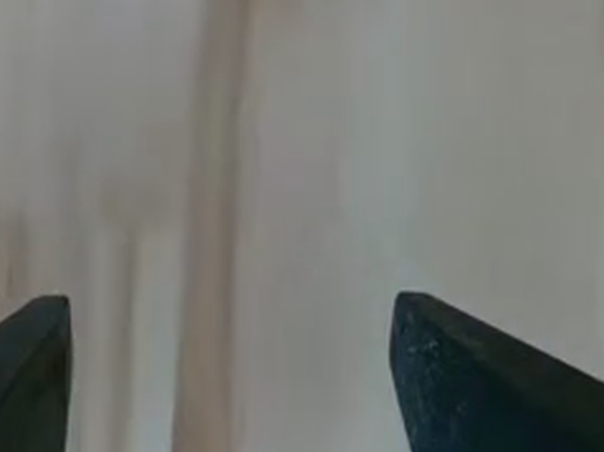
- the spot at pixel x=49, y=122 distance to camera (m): 0.155
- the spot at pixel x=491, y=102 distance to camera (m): 0.179
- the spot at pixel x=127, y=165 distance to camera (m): 0.159
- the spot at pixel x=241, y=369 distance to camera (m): 0.165
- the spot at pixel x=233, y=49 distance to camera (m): 0.165
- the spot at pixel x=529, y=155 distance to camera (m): 0.181
